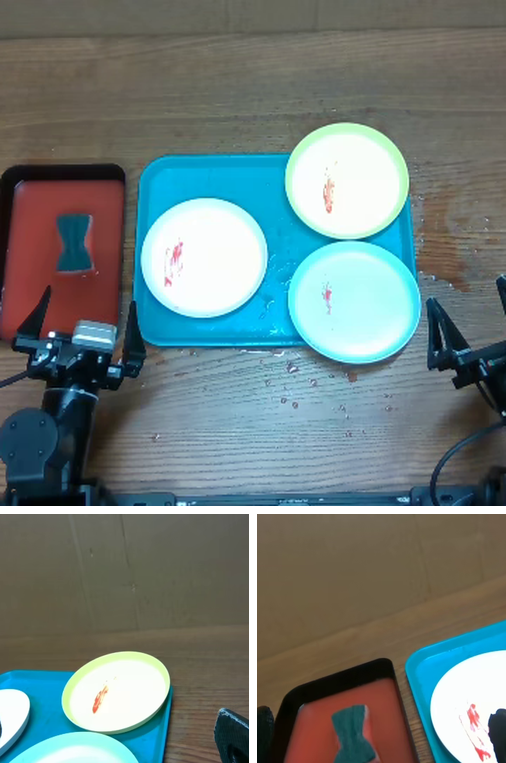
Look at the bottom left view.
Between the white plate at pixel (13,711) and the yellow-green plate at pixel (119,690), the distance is 20 centimeters.
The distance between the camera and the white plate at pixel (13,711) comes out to 40 centimeters.
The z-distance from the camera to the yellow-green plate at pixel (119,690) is 40 centimeters.
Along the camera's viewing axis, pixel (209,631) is 58 centimeters out.
